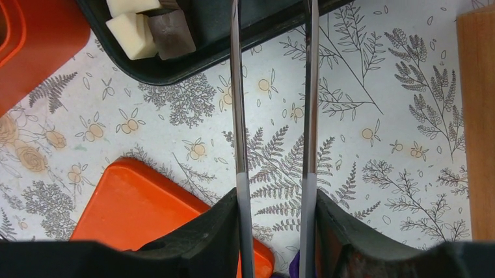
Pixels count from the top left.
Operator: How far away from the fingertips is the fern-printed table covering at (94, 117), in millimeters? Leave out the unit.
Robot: 190
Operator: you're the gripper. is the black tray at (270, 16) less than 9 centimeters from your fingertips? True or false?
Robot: false
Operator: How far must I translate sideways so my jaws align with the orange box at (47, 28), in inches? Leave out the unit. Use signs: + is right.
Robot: -5.8
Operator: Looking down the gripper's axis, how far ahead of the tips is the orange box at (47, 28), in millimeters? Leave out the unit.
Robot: 95
